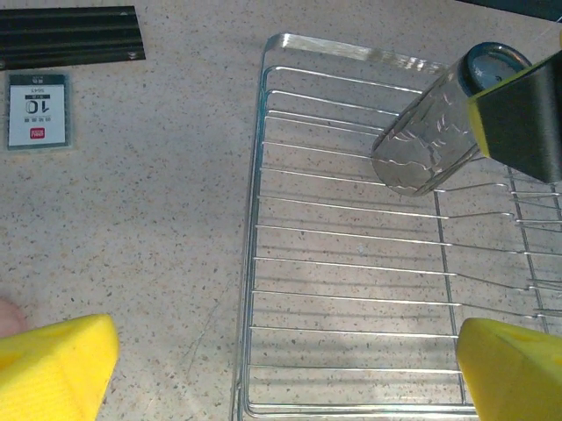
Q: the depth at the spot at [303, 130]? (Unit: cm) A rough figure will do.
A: approx. 39cm
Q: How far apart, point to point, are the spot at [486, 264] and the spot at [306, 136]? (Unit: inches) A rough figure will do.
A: approx. 10in
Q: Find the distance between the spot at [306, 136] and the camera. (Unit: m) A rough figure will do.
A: approx. 0.39m
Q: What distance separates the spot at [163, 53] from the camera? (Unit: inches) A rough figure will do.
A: approx. 15in
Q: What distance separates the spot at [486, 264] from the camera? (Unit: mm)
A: approx. 385mm
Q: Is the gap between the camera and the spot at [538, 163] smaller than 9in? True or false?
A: true
